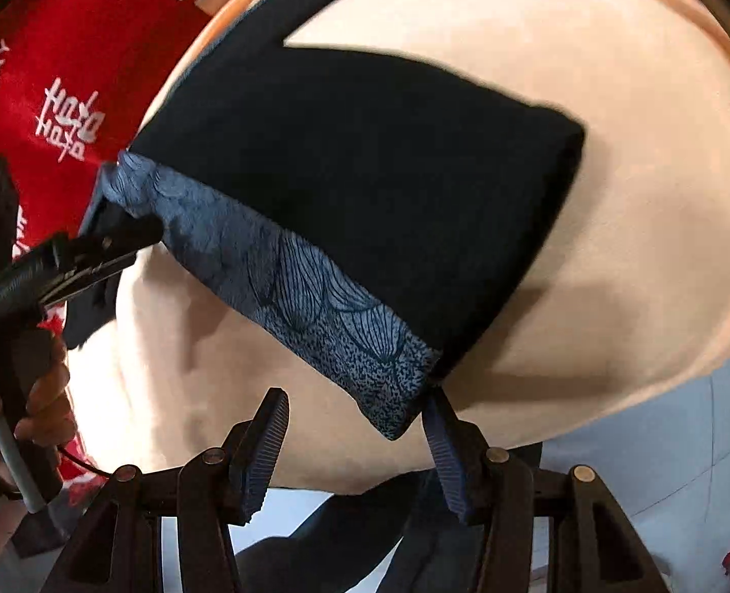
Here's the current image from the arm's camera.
Q: need distance the spot at 133,518 to the spot at 468,487
Give it in inches.
A: 3.4 in
Q: need distance the spot at 507,519 to the spot at 539,500
Give it in inches.
A: 0.7 in
Q: need distance the spot at 489,492 to the spot at 199,557
Give it in inches.
A: 2.8 in
Q: Who's closer to the camera, the spot at 199,557 or the spot at 489,492?
A: the spot at 199,557
Q: Estimate the distance from the camera to the spot at 494,541. Give it in inches.
A: 1.8 in
Q: Checking: how far is the spot at 539,500 from my camera right now? Give it in inches.
A: 2.4 in
Q: What's the depth to the spot at 468,487? Give it in inches.
A: 2.6 in
